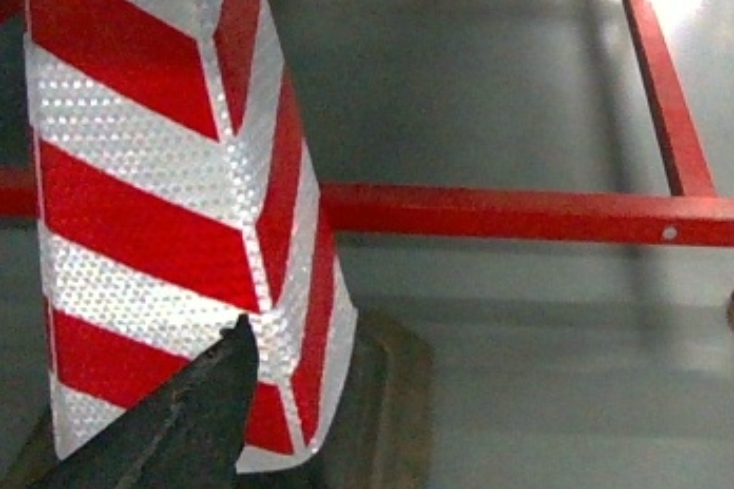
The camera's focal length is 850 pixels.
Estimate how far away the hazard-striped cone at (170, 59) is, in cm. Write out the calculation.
Real size ≈ 16.0 cm
Endpoints: (29, 70), (281, 51)
Size in pixels = √((281 - 29)² + (70 - 51)²) = 253 px
Distance = focal length × real size / size in pixels = 850 × 16.0 / 253 = 53.8 cm
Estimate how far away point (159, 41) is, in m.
0.491
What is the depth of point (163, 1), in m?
0.482
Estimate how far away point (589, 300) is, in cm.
95.8
